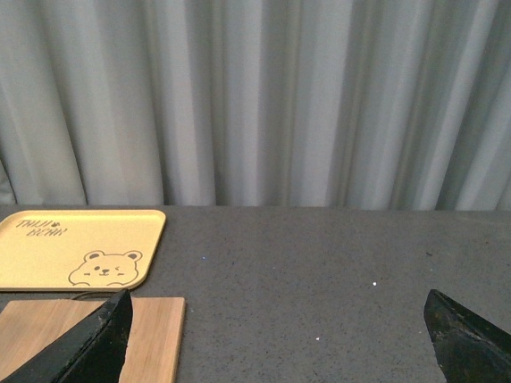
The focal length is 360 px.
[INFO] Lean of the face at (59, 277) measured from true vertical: 89°
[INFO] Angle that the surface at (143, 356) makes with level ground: 5°
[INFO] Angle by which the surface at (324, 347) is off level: 0°
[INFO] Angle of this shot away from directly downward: 65°
